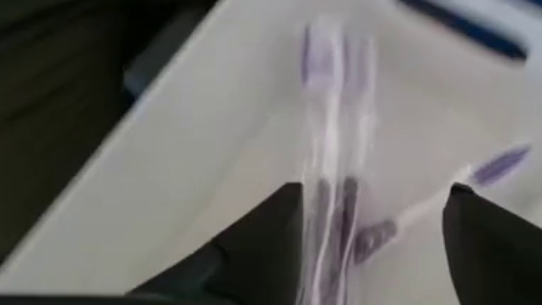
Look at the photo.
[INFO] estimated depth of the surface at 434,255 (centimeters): 19.4
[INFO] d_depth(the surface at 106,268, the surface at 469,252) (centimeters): 9.4
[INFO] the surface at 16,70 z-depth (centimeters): 44.7
